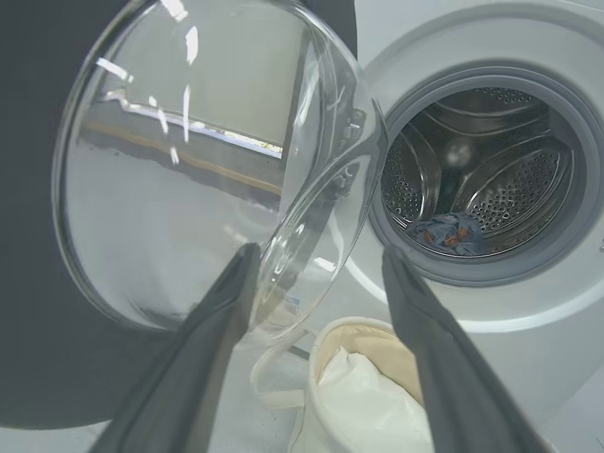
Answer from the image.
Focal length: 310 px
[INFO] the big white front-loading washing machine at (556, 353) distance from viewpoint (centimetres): 46.7
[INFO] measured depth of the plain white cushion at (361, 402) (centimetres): 53.8
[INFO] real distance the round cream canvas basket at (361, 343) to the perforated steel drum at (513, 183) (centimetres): 51.9
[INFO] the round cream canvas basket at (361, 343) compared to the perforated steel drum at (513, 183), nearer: round cream canvas basket
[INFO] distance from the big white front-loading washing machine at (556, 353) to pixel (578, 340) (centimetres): 4.1
